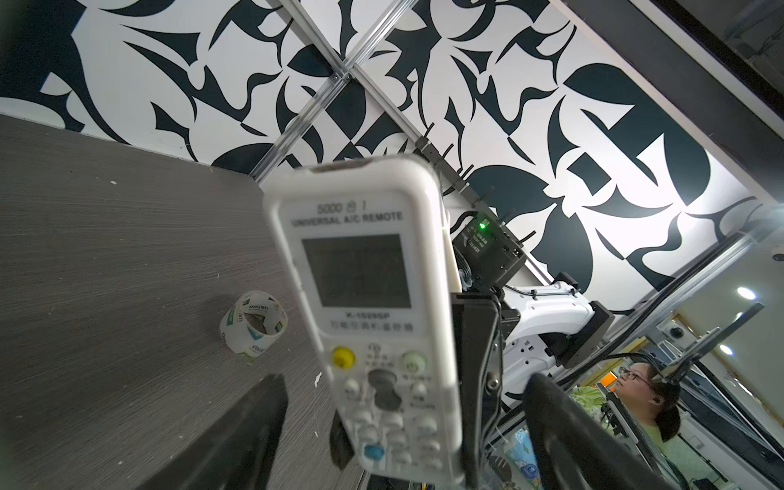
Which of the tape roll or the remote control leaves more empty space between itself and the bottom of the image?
The remote control

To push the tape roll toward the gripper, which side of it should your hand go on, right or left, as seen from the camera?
Left

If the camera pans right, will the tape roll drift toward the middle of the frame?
No

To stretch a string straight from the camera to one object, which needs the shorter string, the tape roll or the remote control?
The remote control

